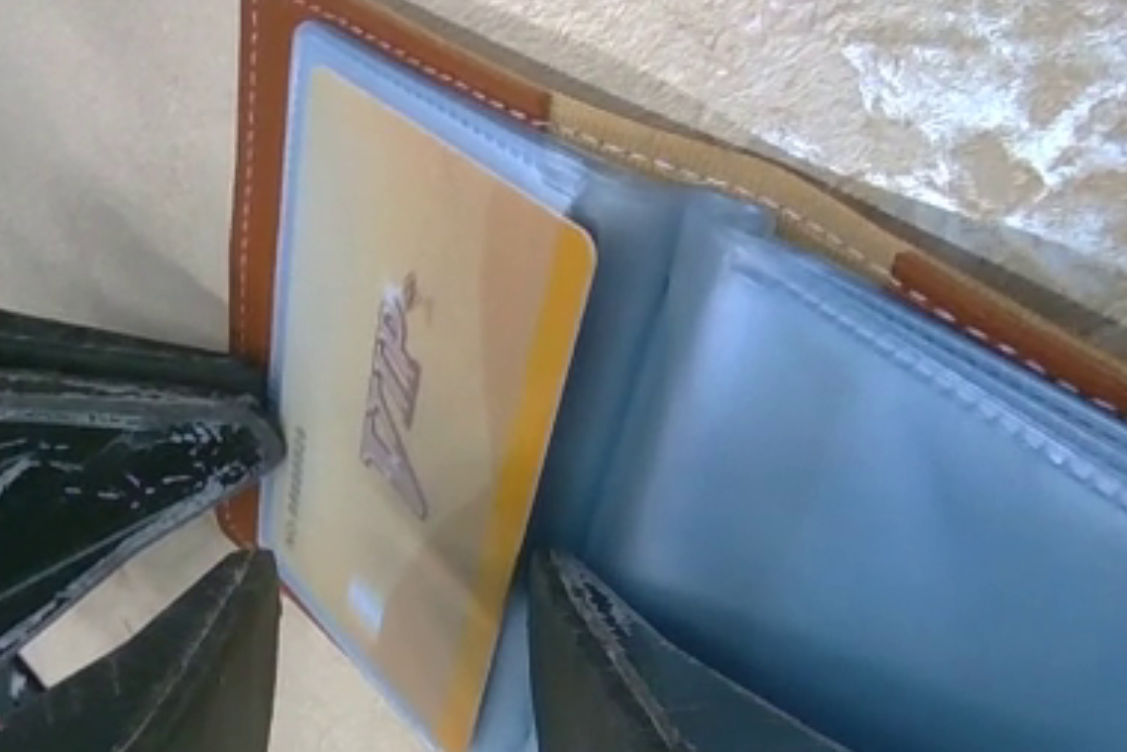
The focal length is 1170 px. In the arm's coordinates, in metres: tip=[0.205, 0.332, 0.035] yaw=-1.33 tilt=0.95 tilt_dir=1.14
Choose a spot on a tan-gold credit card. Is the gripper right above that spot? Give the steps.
Tan-gold credit card: at (432, 263)
Spot straight below the gripper: (463, 551)
Error right in the image ≈ -0.004 m
Error up in the image ≈ 0.038 m
Image right, in the arm's axes = (cos(yaw), sin(yaw)) = (cos(-1.33), sin(-1.33)) = (0.238, -0.971)
Image up, in the arm's axes = (-sin(yaw), cos(yaw)) = (0.971, 0.238)
Move = error right × image right + error up × image up = -0.004 × (0.238, -0.971) + 0.038 × (0.971, 0.238) = (0.036, 0.013) m
Target = tip + move = (0.205, 0.332) + (0.036, 0.013) = (0.241, 0.345) m
Length of the move = √(0.036² + 0.013²) = 0.038 m
Lined up (within 0.02 m)? 0.038 ≥ 0.02, so no
